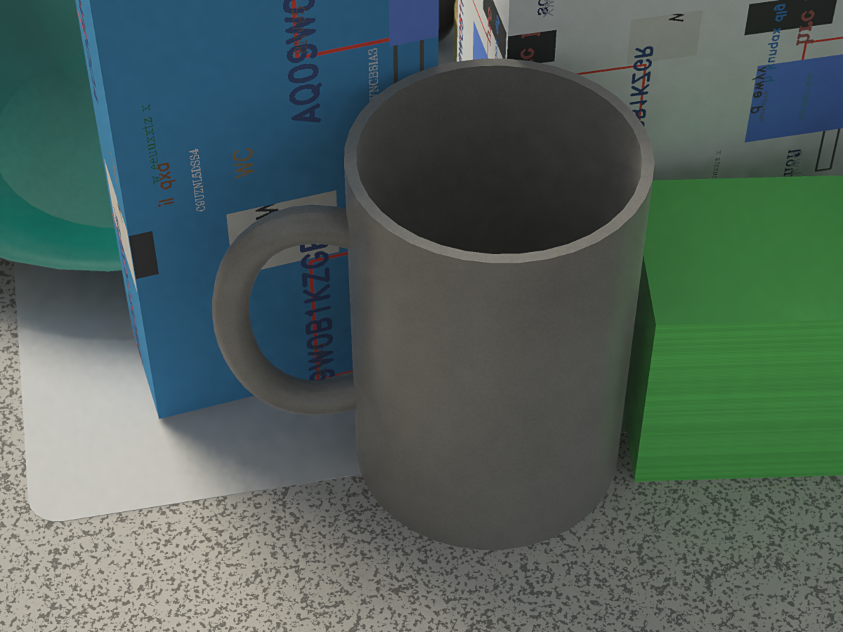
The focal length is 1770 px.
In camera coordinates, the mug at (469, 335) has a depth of 0.43 m.
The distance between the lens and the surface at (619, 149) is 0.46 m.
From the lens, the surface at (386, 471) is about 0.49 m away.
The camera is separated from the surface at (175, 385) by 0.52 m.
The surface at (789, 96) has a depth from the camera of 0.50 m.
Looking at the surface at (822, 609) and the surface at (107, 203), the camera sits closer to the surface at (822, 609).
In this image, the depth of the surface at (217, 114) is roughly 0.45 m.
